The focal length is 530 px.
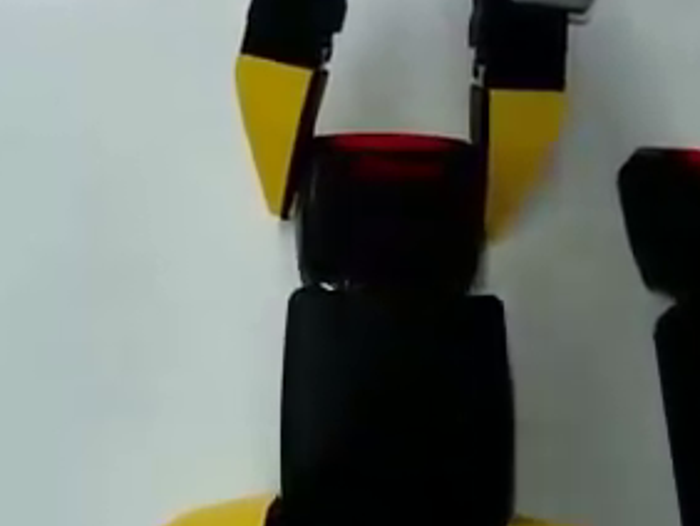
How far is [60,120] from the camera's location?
0.19 meters

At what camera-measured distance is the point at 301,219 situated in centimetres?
14.9

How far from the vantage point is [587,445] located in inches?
5.23

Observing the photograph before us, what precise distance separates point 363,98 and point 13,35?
0.637 feet

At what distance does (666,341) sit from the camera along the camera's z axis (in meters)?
0.13

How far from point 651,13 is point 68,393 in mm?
307

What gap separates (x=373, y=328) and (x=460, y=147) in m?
0.06

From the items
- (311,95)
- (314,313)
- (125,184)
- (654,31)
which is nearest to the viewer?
(314,313)

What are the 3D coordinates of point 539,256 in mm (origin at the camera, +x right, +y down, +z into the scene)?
(60, -2, 159)

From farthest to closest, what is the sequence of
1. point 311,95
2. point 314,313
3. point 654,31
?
point 654,31 → point 311,95 → point 314,313

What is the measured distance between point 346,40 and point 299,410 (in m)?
0.15

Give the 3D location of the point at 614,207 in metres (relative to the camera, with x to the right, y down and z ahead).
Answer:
(0.093, -0.020, 0.167)

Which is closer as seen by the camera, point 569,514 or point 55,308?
point 569,514

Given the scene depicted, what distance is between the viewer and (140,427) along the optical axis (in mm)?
136

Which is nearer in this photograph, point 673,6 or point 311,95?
point 311,95

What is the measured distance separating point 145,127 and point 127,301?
70 mm

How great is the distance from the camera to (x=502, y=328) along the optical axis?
12.2cm

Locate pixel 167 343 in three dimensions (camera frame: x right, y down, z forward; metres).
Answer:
(-0.054, 0.024, 0.147)

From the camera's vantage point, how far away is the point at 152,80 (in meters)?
0.19

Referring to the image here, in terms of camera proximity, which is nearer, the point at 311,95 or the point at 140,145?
the point at 311,95

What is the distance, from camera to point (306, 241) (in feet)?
0.48

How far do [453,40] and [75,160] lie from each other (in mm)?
158

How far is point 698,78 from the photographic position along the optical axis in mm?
199
